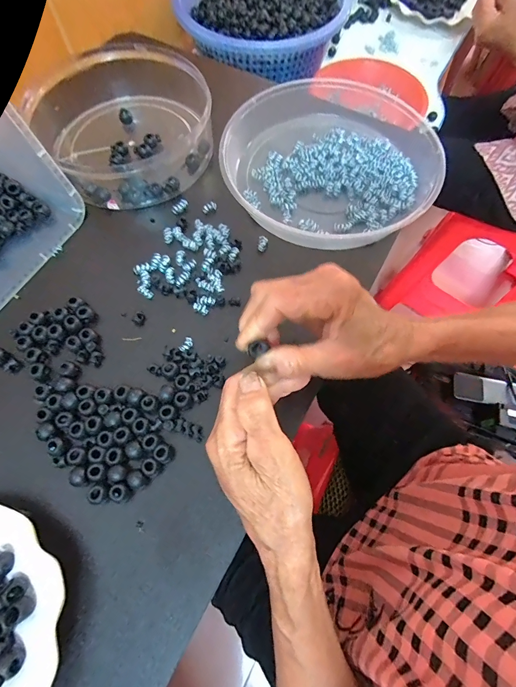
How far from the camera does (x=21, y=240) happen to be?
1.162 feet

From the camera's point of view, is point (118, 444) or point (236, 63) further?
point (236, 63)

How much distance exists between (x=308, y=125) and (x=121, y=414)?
0.402 meters

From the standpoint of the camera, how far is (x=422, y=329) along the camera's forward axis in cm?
25.0

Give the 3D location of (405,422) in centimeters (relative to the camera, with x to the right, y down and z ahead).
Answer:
(22.2, 12.0, 51.3)

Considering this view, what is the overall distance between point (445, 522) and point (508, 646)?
5.32 inches

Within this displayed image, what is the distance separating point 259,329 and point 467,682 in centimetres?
21.9

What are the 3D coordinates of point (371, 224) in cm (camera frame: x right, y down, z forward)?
(12.2, -12.8, 36.5)

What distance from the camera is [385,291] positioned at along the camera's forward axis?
1254mm

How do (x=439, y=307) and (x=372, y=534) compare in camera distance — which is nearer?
(x=372, y=534)

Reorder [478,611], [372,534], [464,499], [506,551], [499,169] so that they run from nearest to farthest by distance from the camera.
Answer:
[478,611] < [506,551] < [464,499] < [372,534] < [499,169]

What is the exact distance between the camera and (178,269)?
34.6cm

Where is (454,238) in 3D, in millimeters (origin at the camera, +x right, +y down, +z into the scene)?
(490, -262, 850)

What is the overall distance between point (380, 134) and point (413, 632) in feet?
1.620

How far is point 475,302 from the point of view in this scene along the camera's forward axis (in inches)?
48.09

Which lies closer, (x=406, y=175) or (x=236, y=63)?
(x=406, y=175)

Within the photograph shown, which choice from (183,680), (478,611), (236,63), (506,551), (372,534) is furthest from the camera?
(183,680)

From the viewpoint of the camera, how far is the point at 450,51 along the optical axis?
653 millimetres

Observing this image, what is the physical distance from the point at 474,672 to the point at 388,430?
35.2 cm

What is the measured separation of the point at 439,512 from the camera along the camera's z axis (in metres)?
0.305

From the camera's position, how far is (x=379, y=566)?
0.998 ft

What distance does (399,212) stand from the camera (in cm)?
36.8

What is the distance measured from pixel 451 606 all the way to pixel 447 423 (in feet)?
1.103
